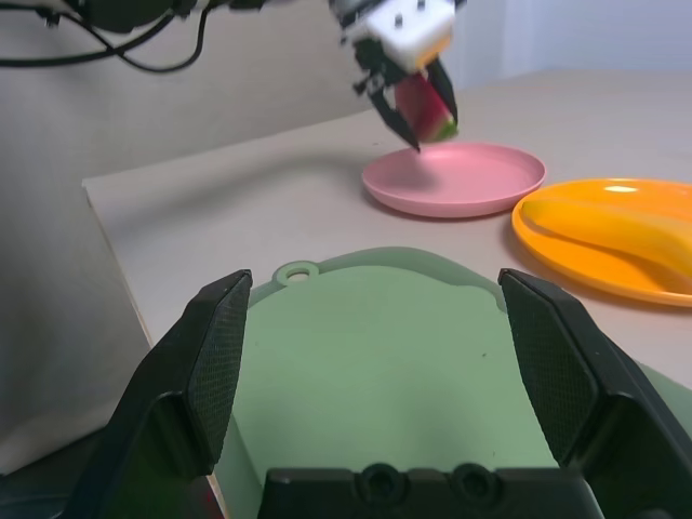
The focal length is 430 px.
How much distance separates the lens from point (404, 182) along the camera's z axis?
0.45 m

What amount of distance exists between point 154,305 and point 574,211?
1.053 feet

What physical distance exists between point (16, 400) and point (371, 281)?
101.9 cm

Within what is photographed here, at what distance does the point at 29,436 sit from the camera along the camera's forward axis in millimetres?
986

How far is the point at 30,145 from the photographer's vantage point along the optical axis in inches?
30.19

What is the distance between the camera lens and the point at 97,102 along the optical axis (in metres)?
0.80

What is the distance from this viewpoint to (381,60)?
0.36m

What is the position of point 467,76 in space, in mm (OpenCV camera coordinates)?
(344, -494, 1143)

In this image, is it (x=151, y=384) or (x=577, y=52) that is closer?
(x=151, y=384)

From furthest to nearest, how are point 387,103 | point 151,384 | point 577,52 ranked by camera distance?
1. point 577,52
2. point 387,103
3. point 151,384

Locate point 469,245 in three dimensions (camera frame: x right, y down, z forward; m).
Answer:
(0.104, -0.011, 0.341)

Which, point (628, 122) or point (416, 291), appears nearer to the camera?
point (416, 291)

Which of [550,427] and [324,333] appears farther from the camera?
[324,333]

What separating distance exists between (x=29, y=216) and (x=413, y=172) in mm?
756

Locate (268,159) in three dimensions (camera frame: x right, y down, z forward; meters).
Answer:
(-0.101, -0.141, 0.602)

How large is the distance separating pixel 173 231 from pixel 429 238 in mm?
250

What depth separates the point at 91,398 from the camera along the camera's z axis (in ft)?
3.37

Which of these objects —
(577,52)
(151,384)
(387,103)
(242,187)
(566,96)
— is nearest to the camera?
(151,384)

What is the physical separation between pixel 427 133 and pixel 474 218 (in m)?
0.10

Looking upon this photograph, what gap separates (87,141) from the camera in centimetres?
81.0

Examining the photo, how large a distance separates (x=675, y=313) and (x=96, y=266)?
3.207ft

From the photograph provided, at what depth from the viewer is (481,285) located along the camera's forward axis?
0.29 m

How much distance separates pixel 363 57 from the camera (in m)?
0.37
